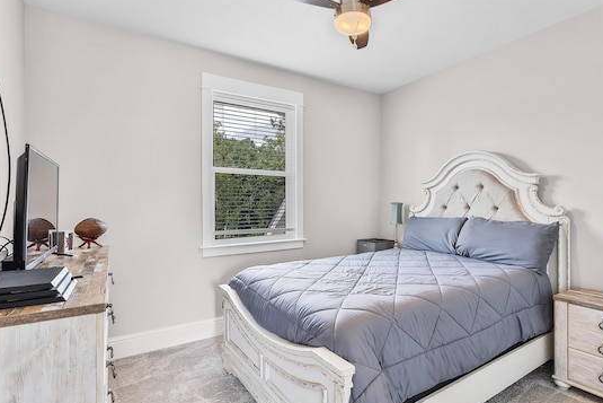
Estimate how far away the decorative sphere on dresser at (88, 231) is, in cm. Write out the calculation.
Edges: (73, 229), (107, 229)
Real size ≈ 21.8 cm
Size in the image = 107 - 73 = 34 px
Focal length ≈ 340 px
Depth = focal length * real size / size in the image = 340 * 21.8 / 34 = 218.0 cm
